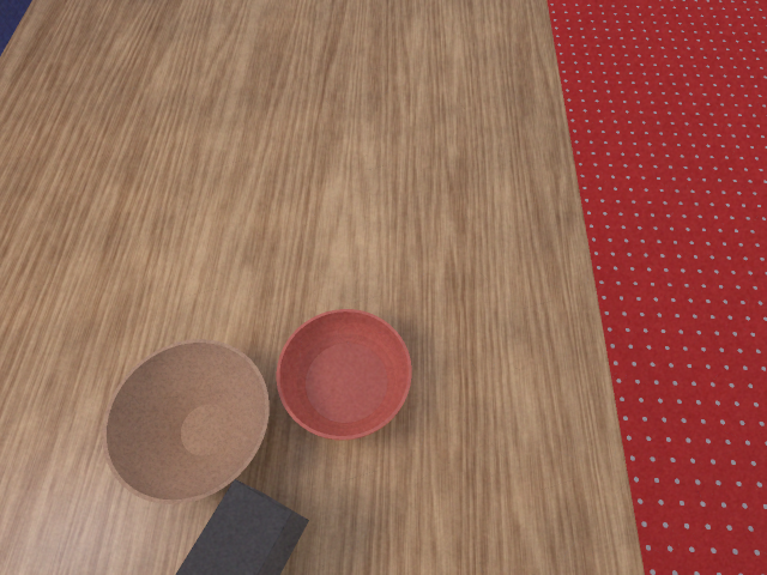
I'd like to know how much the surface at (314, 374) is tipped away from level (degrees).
1
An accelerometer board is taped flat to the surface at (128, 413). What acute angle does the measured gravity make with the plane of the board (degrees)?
33
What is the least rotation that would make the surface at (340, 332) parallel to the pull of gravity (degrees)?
40
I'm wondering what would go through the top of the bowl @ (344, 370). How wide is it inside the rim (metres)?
0.100
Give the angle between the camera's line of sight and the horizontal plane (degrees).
63
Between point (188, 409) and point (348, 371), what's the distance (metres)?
0.133
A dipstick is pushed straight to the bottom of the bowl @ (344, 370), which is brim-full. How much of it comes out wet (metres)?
0.030
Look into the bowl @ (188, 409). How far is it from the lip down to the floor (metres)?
0.047
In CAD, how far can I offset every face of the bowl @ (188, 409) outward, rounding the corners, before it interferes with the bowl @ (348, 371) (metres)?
0.010
